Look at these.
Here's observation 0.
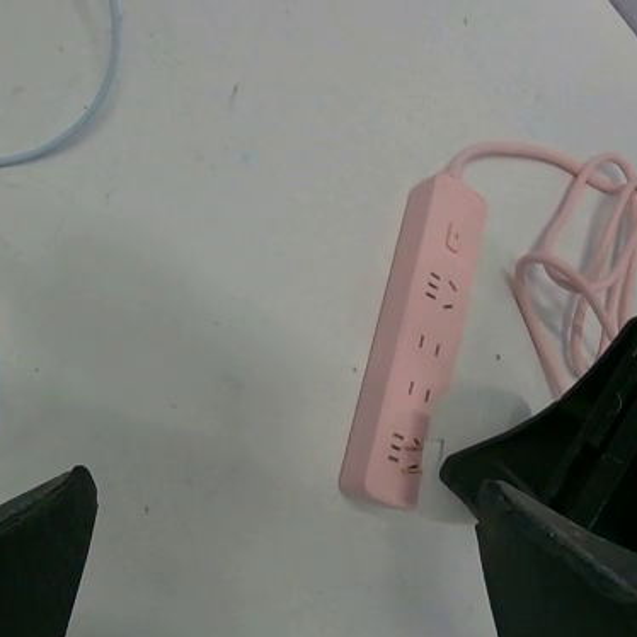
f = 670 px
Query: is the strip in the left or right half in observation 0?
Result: right
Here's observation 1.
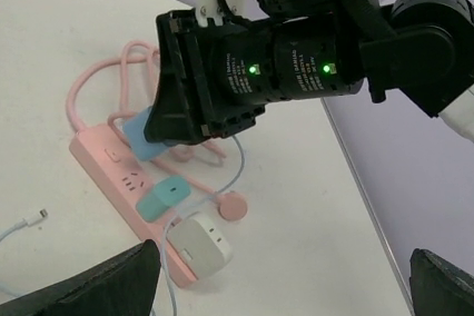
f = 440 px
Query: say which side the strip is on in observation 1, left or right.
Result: left
